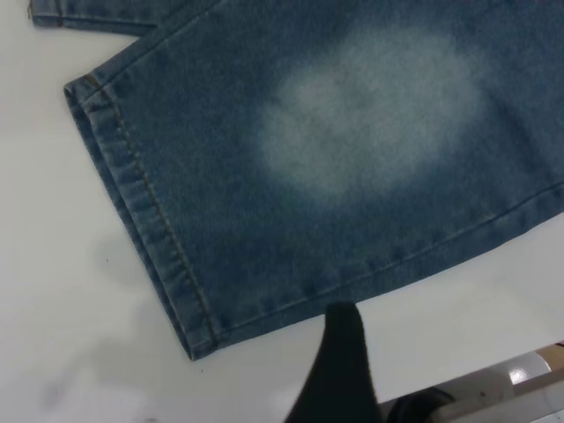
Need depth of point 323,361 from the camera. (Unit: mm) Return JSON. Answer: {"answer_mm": 98}
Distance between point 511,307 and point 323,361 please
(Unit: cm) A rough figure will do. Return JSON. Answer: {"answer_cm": 27}
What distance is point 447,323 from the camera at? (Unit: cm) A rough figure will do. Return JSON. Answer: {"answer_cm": 33}
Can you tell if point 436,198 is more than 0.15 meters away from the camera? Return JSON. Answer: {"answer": true}
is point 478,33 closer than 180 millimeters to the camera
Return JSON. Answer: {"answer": false}
